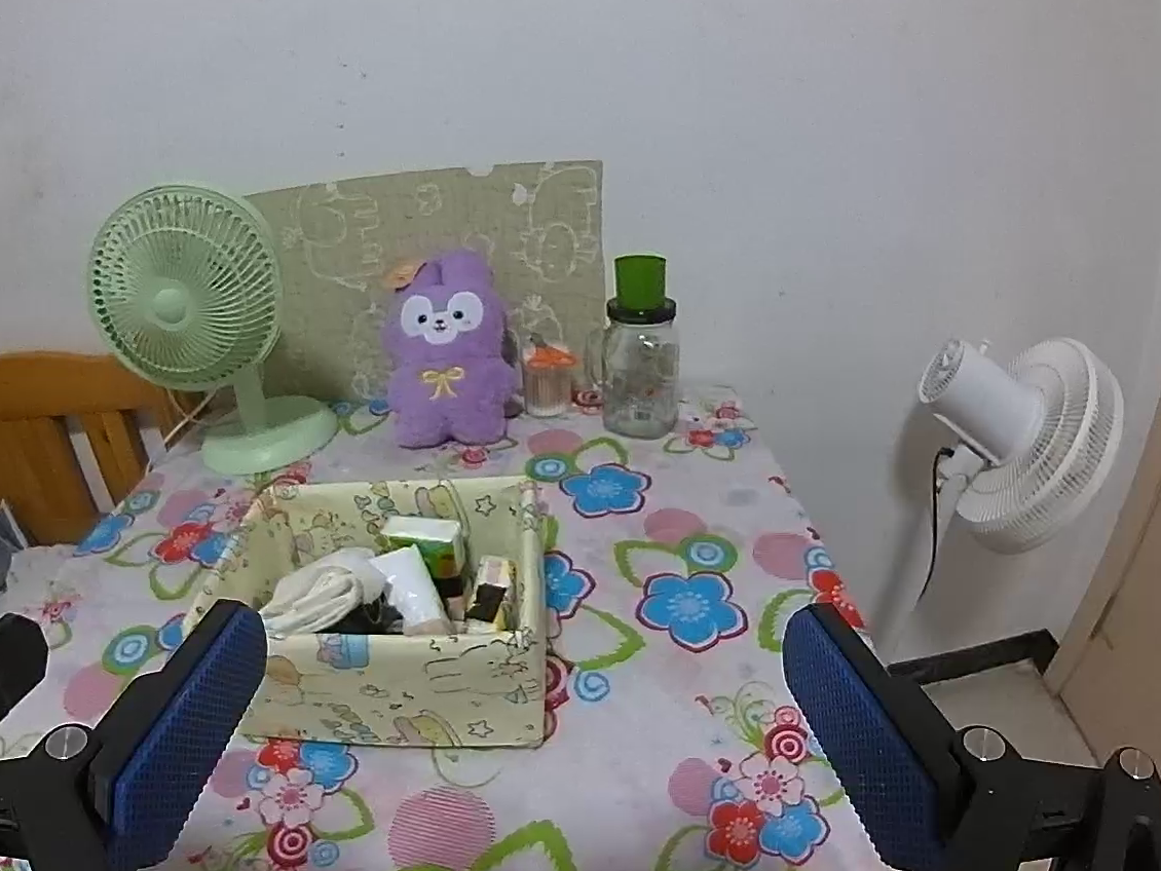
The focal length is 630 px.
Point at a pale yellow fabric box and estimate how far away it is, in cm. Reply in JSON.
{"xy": [405, 679], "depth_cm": 30.4}
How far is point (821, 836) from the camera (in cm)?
25.9
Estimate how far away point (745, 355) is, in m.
0.78
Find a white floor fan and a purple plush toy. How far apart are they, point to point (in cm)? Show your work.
White floor fan: pixel (1020, 443), depth ≈ 59.5 cm
Purple plush toy: pixel (444, 353), depth ≈ 66.9 cm
Offset across the image ≈ 69.5 cm
Depth offset = 66.9 - 59.5 = 7.4 cm
Total distance = sqrt(offset across the image^2 + depth offset^2) = sqrt(69.5^2 + 7.4^2) = 69.9 cm
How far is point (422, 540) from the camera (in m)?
0.40
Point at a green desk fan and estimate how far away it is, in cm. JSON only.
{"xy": [188, 319], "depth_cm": 54.0}
